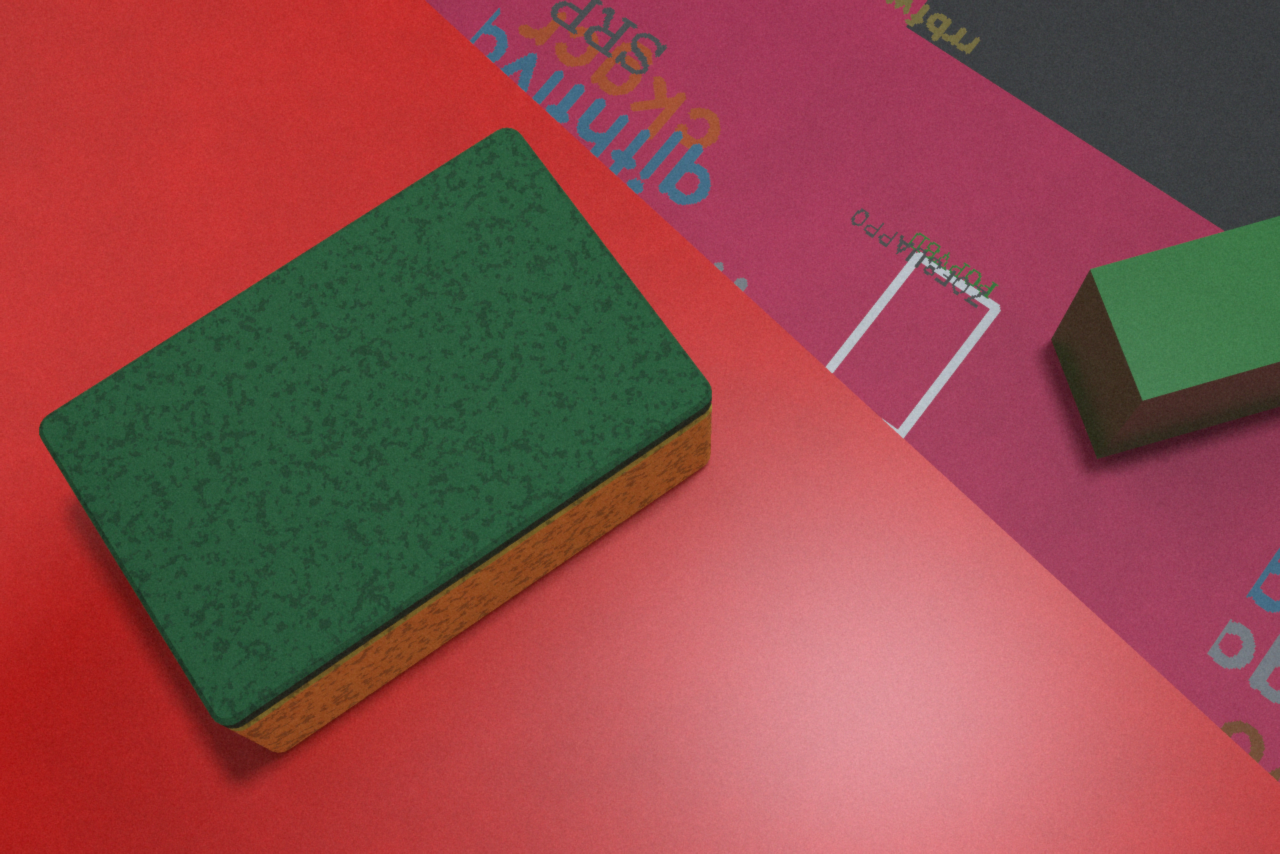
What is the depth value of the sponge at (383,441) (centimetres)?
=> 30.3 centimeters
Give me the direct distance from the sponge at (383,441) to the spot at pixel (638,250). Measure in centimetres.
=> 8.1 centimeters
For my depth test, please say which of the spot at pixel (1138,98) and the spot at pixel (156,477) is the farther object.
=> The spot at pixel (1138,98)
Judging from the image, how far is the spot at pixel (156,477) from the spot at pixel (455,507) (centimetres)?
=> 5.4 centimeters
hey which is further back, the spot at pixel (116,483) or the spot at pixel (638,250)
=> The spot at pixel (638,250)
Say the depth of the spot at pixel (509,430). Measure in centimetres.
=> 30.3 centimeters
